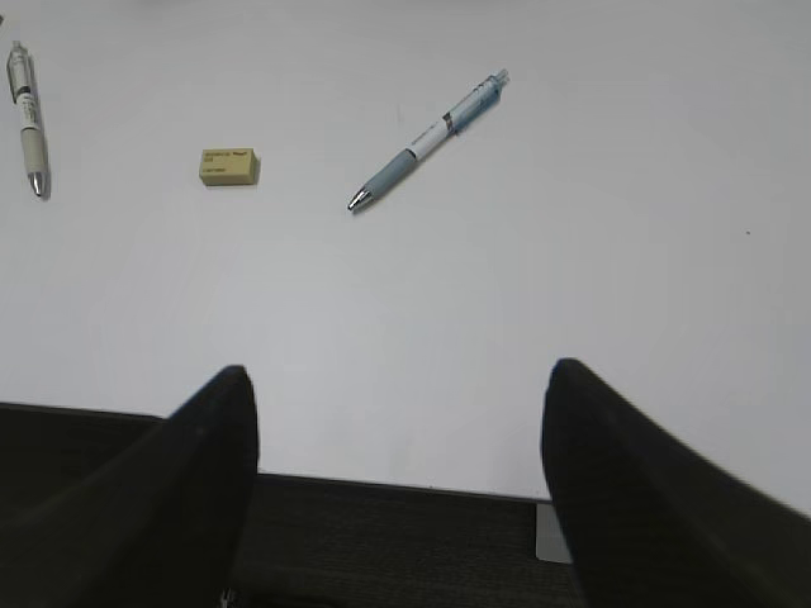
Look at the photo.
Prompt: Where's the pen at pixel x=485, y=94 relative to the claw, left or right?
Response: Right

Prompt: To have my jaws aim straight at the pen at pixel x=485, y=94, which way in my camera view: up or down?
Response: Up

Prompt: Is the pen at pixel x=485, y=94 beyond where the jaws end up after a 71 centimetres advance along their pointing direction?
Response: No

Prompt: Tell me the gap between the fingertips and the eraser at pixel x=223, y=167. Use centimetres. Roughly is fine. Say it as you would aloud.
Response: Thirty centimetres

